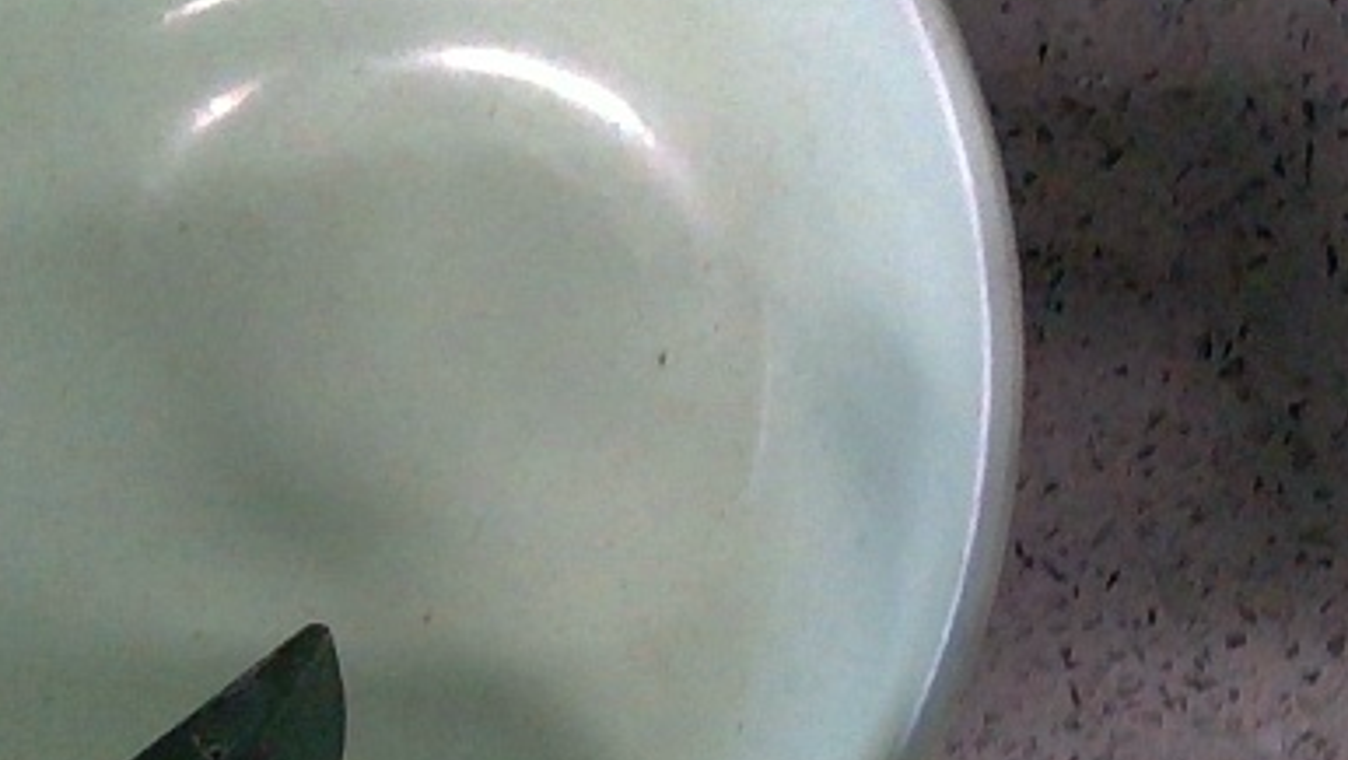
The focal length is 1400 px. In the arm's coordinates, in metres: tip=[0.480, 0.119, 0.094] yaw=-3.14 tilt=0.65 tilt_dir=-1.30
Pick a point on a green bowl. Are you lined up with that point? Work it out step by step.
Green bowl: pixel (320, 124)
Going straight down, the gripper lands at: (877, 666)
Error right in the image: about -0.070 m
Error up in the image: about 0.054 m
Image right, in the arm's axes = (cos(yaw), sin(yaw)) = (cos(-3.14), sin(-3.14)) = (-1.000, -0.002)
Image up, in the arm's axes = (-sin(yaw), cos(yaw)) = (0.002, -1.000)
Move = error right * image right + error up * image up = -0.070 * (-1.000, -0.002) + 0.054 * (0.002, -1.000) = (0.070, -0.054) m
New position = tip + move = (0.480, 0.119) + (0.070, -0.054) = (0.550, 0.065) m
Distance to move = sqrt(0.070^2 + (-0.054)^2) = 0.088 m
Lined up (within 0.02 m)? 0.088 >= 0.02, so no
